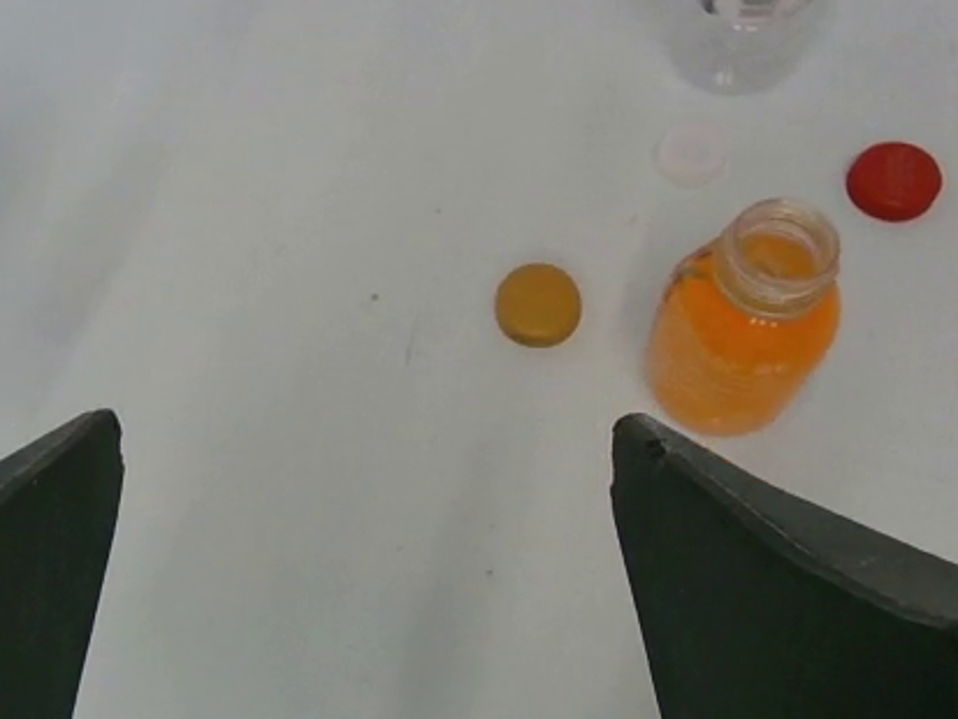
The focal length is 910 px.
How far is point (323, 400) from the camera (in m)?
0.43
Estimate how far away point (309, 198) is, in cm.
48.3
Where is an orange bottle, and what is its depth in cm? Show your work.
Position in the image: (748, 311)
Edges: (680, 264), (814, 368)
Apparent size = √((814 - 680)² + (368 - 264)²) = 170 px
Actual size ≈ 6.1 cm
Depth = focal length · actual size / apparent size = 910 · 6.1 / 170 = 32.7 cm
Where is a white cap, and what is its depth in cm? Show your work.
Position in the image: (692, 149)
Edges: (657, 155), (724, 155)
Apparent size = 724 - 657 = 67 px
Actual size ≈ 3.3 cm
Depth = focal length · actual size / apparent size = 910 · 3.3 / 67 = 44.8 cm
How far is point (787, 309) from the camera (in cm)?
31.0
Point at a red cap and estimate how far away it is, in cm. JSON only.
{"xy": [894, 184], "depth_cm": 42.5}
